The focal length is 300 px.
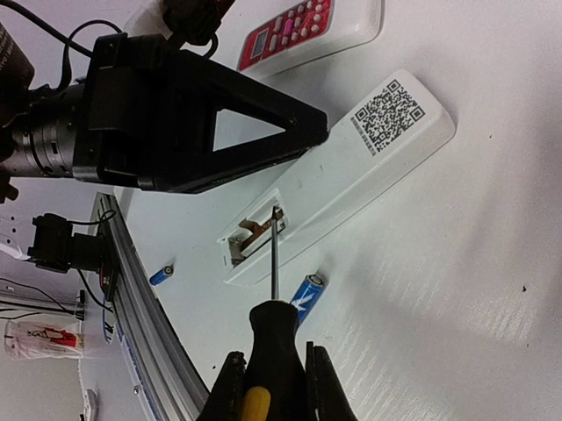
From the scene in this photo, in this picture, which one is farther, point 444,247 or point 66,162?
point 66,162

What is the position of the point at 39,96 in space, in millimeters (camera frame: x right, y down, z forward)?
(-134, -65, 127)

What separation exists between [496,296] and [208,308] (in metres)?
0.196

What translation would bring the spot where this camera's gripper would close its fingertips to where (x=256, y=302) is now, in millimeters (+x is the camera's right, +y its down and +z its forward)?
(-11, 5, 89)

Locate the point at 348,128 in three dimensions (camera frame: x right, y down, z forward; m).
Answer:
(0.033, -0.037, 0.130)

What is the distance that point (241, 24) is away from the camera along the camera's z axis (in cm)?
29.1

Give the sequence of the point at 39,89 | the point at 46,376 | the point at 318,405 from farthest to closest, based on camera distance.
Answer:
the point at 46,376
the point at 39,89
the point at 318,405

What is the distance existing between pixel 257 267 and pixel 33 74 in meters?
0.167

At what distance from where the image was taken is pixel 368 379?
0.117m

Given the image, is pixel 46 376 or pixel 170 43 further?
pixel 46 376

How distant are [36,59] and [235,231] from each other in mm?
610

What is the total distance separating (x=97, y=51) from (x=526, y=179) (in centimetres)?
17.8

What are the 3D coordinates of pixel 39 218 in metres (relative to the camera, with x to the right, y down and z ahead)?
(-0.366, 0.012, 0.371)

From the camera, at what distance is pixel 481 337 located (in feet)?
0.284

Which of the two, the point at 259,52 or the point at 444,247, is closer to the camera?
the point at 444,247

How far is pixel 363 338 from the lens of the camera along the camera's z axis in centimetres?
12.4

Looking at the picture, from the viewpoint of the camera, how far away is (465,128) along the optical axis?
0.106m

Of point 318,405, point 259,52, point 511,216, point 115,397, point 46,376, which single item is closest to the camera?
point 318,405

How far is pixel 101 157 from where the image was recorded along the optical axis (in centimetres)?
10.1

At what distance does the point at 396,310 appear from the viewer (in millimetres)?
116

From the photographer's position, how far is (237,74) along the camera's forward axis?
0.127m

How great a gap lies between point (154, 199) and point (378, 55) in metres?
0.319

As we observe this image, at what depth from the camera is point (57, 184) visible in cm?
55.1

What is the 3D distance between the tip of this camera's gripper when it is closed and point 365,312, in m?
0.054

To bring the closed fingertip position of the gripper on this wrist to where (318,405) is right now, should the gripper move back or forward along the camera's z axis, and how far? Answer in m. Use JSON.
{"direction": "back", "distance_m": 0.029}

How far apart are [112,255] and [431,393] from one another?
1.509 feet

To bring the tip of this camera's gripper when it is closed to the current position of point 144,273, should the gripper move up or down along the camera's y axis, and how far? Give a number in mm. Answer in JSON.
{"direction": "down", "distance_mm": 28}
